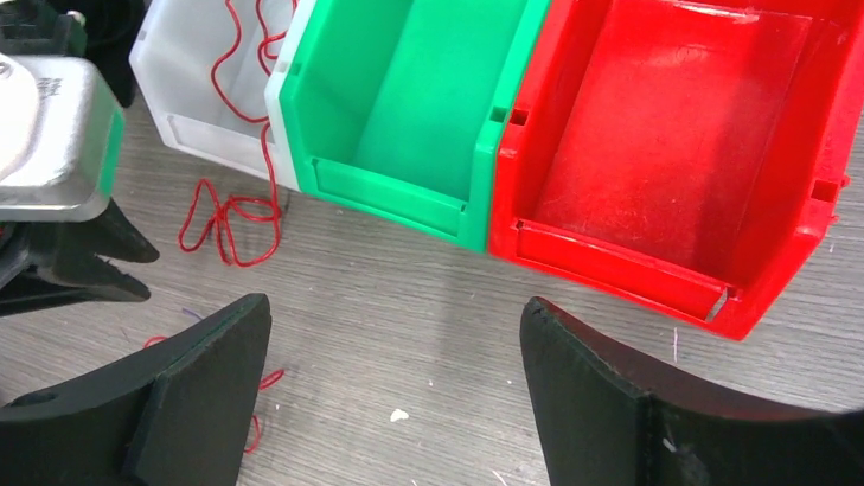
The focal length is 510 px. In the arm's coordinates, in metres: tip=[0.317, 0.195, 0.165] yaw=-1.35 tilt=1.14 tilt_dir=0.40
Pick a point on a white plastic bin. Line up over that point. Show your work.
White plastic bin: at (189, 32)
Where the gripper would land: (492, 335)
Offset right in the picture ≈ -0.178 m
Offset up in the picture ≈ 0.196 m
Picture right, in the arm's axes = (cos(yaw), sin(yaw)) = (cos(-1.35), sin(-1.35)) = (0.219, -0.976)
Picture up, in the arm's axes = (-sin(yaw), cos(yaw)) = (0.976, 0.219)
Move = offset right · picture right + offset up · picture up = -0.178 · (0.219, -0.976) + 0.196 · (0.976, 0.219) = (0.152, 0.217) m
New position = tip + move = (0.317, 0.195) + (0.152, 0.217) = (0.469, 0.412) m
Length of the move = √(0.152² + 0.217²) = 0.265 m
Already lined up (within 0.02 m)? 0.265 ≥ 0.02, so no
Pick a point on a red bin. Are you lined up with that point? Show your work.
Red bin: at (678, 139)
Where the gripper would land: (492, 335)
Offset right in the picture ≈ 0.104 m
Offset up in the picture ≈ 0.100 m
Picture right, in the arm's axes = (cos(yaw), sin(yaw)) = (cos(-1.35), sin(-1.35)) = (0.219, -0.976)
Picture up, in the arm's axes = (-sin(yaw), cos(yaw)) = (0.976, 0.219)
Move = offset right · picture right + offset up · picture up = 0.104 · (0.219, -0.976) + 0.100 · (0.976, 0.219) = (0.120, -0.080) m
New position = tip + move = (0.317, 0.195) + (0.120, -0.080) = (0.437, 0.115) m
Length of the move = √(0.120² + (-0.080)²) = 0.144 m
Lined up (within 0.02 m)? 0.144 ≥ 0.02, so no
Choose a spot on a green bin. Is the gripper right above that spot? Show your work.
Green bin: at (423, 29)
Where the gripper would land: (492, 335)
Offset right in the picture ≈ -0.034 m
Offset up in the picture ≈ 0.195 m
Picture right, in the arm's axes = (cos(yaw), sin(yaw)) = (cos(-1.35), sin(-1.35)) = (0.219, -0.976)
Picture up, in the arm's axes = (-sin(yaw), cos(yaw)) = (0.976, 0.219)
Move = offset right · picture right + offset up · picture up = -0.034 · (0.219, -0.976) + 0.195 · (0.976, 0.219) = (0.183, 0.076) m
New position = tip + move = (0.317, 0.195) + (0.183, 0.076) = (0.500, 0.271) m
Length of the move = √(0.183² + 0.076²) = 0.198 m
Lined up (within 0.02 m)? 0.198 ≥ 0.02, so no
